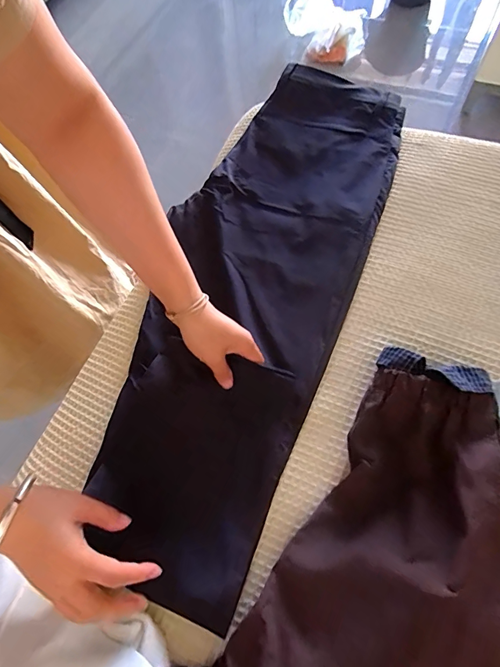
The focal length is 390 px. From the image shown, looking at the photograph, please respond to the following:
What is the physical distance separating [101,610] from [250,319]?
318mm

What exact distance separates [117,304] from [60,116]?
0.44 metres

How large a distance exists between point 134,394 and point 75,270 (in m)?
0.27

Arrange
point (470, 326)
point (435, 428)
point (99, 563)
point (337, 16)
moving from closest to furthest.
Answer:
point (99, 563) → point (435, 428) → point (470, 326) → point (337, 16)

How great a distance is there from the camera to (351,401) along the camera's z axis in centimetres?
44.3

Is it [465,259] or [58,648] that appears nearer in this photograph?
[58,648]

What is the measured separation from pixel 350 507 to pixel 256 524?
0.309 feet

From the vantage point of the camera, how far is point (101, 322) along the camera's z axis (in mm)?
663

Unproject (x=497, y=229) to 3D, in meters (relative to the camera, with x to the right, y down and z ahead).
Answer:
(0.326, -0.138, 0.526)

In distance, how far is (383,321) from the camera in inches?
18.89

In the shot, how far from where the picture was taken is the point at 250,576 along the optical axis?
0.39 m

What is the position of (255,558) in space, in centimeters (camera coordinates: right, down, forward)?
(0.5, 22.5, 39.9)

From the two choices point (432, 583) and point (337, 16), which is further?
point (337, 16)

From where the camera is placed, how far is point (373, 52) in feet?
6.96

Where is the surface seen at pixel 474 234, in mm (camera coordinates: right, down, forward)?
(296, -132, 524)

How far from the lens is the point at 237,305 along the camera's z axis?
49.2cm

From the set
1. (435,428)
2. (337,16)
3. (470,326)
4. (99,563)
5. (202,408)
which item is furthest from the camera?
(337,16)

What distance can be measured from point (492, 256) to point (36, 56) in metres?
0.53

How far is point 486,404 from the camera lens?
40.0 cm

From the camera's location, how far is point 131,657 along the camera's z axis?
342 millimetres

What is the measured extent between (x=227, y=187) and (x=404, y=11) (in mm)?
2195

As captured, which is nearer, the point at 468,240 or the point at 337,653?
the point at 337,653

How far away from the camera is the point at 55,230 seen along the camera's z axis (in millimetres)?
552
